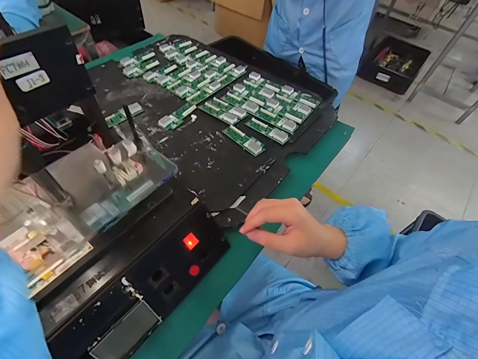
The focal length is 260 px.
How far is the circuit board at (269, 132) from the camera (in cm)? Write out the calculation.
Endpoints: (248, 120), (287, 141)
Actual size ≈ 9.7 cm
Apparent size = sqrt((287 - 248)^2 + (141 - 120)^2) = 44 px
Distance from the camera = focal length * actual size / apparent size = 260 * 9.7 / 44 = 57.3 cm
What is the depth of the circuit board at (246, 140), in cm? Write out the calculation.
Endpoints: (226, 128), (262, 152)
Actual size ≈ 9.2 cm
Apparent size = sqrt((262 - 226)^2 + (152 - 128)^2) = 43 px
Distance from the camera = focal length * actual size / apparent size = 260 * 9.2 / 43 = 55.6 cm
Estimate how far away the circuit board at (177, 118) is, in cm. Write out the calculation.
Endpoints: (161, 127), (195, 105)
Actual size ≈ 9.3 cm
Apparent size = sqrt((195 - 161)^2 + (127 - 105)^2) = 40 px
Distance from the camera = focal length * actual size / apparent size = 260 * 9.3 / 40 = 60.5 cm
